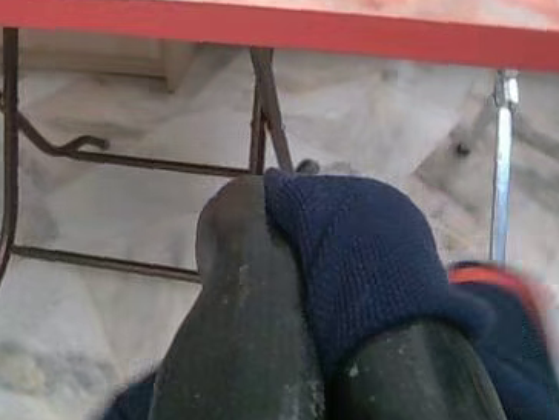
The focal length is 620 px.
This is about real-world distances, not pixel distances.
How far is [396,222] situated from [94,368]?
0.917 m

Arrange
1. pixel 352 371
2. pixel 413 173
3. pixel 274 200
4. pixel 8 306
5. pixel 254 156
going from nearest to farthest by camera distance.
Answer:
pixel 352 371
pixel 274 200
pixel 254 156
pixel 8 306
pixel 413 173

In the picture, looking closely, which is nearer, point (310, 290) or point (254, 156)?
point (310, 290)

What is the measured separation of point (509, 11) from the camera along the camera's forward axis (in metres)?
0.227

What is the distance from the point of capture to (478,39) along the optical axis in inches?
8.80

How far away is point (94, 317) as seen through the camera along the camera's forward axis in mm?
981

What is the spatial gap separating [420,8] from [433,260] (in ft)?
0.585

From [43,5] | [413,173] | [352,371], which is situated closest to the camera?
[352,371]

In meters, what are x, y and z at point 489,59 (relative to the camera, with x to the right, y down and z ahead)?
(0.077, -0.055, 0.227)

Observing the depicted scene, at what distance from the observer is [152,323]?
97.8 cm

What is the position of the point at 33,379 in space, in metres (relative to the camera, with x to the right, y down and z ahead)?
(-0.360, 0.247, 0.897)

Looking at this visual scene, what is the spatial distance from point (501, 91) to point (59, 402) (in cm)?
79.4

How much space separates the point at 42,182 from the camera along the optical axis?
3.922ft

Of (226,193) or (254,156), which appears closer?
(226,193)

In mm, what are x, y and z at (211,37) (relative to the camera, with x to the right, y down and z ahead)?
(-27, -68, 242)

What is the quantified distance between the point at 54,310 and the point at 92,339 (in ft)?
0.296

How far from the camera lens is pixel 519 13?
22.6cm

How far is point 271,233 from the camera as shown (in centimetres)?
7.8

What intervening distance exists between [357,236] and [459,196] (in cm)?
121.2

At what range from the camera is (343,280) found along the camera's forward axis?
67mm

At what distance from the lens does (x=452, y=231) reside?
115.9 cm

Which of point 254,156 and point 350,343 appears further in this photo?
point 254,156

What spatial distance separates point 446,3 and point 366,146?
1.115m
